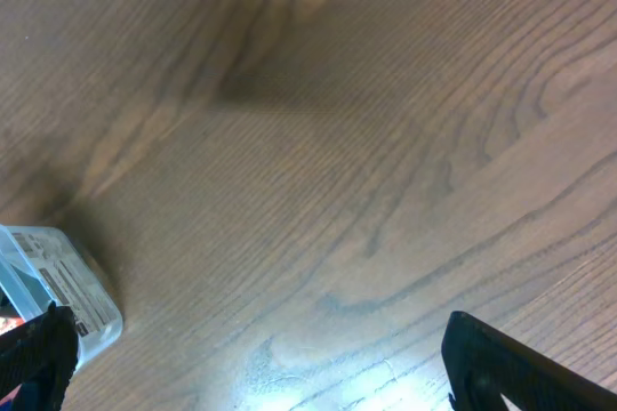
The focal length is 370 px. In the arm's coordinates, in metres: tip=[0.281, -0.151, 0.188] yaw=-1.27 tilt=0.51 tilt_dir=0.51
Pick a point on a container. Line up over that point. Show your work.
Container: pixel (30, 257)
Where the gripper would land: (290, 267)
Offset right in the image ≈ -0.169 m
Offset up in the image ≈ 0.009 m
Image right, in the arm's axes = (cos(yaw), sin(yaw)) = (cos(-1.27), sin(-1.27)) = (0.296, -0.955)
Image up, in the arm's axes = (-sin(yaw), cos(yaw)) = (0.955, 0.296)
Move = offset right × image right + offset up × image up = -0.169 × (0.296, -0.955) + 0.009 × (0.955, 0.296) = (-0.041, 0.164) m
New position = tip + move = (0.281, -0.151) + (-0.041, 0.164) = (0.240, 0.013) m
Length of the move = √((-0.041)² + 0.164²) = 0.169 m
Already lined up (within 0.02 m)? 0.169 ≥ 0.02, so no
